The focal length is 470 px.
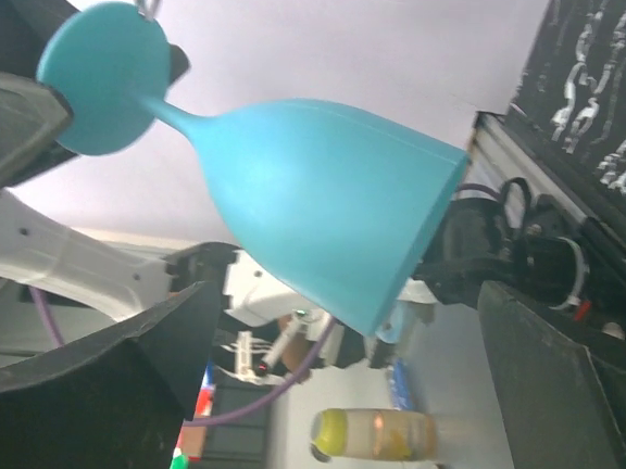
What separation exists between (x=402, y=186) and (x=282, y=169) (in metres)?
0.043

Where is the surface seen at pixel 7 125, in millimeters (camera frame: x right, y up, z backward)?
(-131, 47, -213)

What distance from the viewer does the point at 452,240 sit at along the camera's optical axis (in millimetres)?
363

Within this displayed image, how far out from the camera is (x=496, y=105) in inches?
25.59

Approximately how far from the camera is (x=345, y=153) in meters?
0.164

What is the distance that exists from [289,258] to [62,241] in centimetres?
32.0

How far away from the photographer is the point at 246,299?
0.438m

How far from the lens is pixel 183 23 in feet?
1.952

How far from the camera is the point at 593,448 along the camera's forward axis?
76mm

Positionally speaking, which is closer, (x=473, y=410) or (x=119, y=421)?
(x=119, y=421)

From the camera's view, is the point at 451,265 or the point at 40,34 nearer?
the point at 40,34

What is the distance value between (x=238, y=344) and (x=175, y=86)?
14.15 inches

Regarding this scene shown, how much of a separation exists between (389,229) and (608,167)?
325 mm

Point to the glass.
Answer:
(326, 194)

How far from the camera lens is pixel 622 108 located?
370 millimetres

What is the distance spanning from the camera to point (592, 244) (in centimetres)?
38.8

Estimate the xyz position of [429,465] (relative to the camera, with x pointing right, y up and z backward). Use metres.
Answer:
(0.173, -0.340, -0.680)

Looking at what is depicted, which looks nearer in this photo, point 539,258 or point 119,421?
point 119,421
